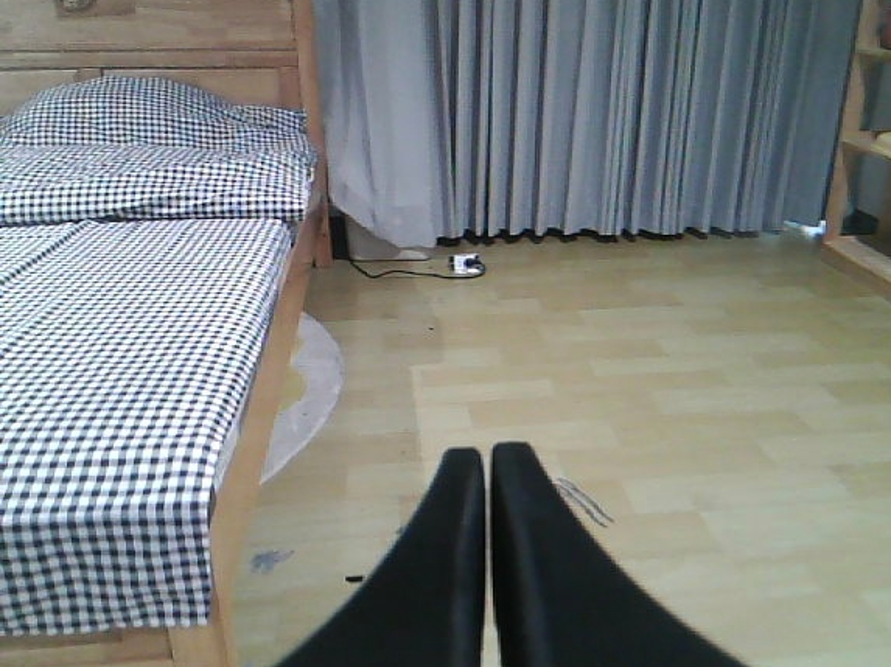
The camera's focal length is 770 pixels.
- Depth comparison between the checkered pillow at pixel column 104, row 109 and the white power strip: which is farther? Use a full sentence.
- Of the pair the checkered pillow at pixel column 104, row 109 and the white power strip, the one farther out is the white power strip.
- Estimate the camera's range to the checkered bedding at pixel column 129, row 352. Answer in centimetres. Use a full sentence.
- The checkered bedding at pixel column 129, row 352 sits 115.4cm from the camera.
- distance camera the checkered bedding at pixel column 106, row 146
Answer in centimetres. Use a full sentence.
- The camera sees the checkered bedding at pixel column 106, row 146 at a depth of 214.9cm.
